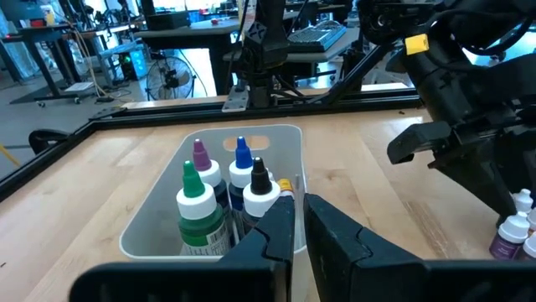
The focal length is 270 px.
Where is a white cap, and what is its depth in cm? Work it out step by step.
Pixel: (198, 206)
Endpoints: (178, 207), (215, 198)
Apparent size = √((215 - 178)² + (207 - 198)²) = 38 px
True size ≈ 2.6 cm
Distance = focal length × true size / apparent size = 270 × 2.6 / 38 = 18.5 cm
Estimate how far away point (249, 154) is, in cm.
21.9
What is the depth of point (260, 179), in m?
0.18
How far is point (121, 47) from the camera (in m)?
3.67
